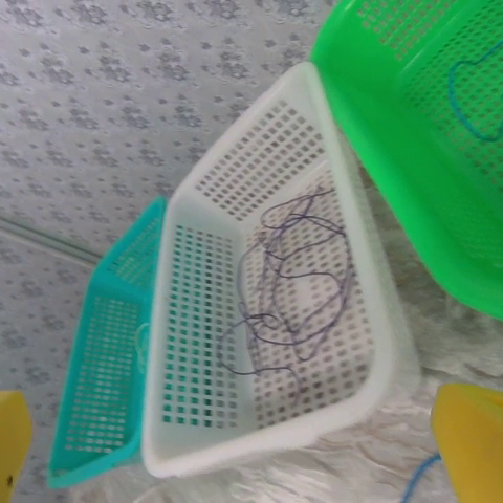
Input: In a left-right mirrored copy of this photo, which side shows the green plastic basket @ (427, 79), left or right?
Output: Left.
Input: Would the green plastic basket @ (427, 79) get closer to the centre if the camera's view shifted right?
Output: Yes.
